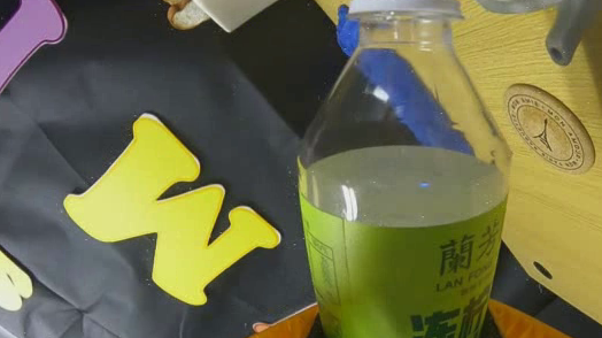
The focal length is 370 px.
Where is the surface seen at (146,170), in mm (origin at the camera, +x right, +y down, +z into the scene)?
(-275, 6, 601)

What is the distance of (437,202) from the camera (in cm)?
7.8

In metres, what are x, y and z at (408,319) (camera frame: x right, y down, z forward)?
(0.027, 0.047, 0.088)

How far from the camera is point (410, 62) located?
85mm

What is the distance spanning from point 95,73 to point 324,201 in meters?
0.609

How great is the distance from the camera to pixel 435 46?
0.085 meters

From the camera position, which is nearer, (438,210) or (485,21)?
(438,210)

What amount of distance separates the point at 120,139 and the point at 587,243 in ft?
2.461

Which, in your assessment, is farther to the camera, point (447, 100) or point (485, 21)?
point (485, 21)

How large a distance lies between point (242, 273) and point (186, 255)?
11.6 centimetres

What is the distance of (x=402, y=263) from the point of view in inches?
3.23

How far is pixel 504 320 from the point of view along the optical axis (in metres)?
0.105

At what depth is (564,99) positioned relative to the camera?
23.0cm

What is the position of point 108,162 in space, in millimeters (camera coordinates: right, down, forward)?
(-353, -8, 593)

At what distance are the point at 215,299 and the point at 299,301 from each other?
177mm

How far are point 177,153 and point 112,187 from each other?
162mm

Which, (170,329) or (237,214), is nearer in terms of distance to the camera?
(237,214)

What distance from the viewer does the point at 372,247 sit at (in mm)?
84

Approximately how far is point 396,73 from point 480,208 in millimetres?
44

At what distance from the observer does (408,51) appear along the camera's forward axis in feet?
0.281

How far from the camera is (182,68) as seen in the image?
0.547 m

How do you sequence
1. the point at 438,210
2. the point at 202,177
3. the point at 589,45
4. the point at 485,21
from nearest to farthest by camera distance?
the point at 438,210, the point at 589,45, the point at 485,21, the point at 202,177

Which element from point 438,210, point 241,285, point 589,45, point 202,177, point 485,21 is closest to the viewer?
point 438,210
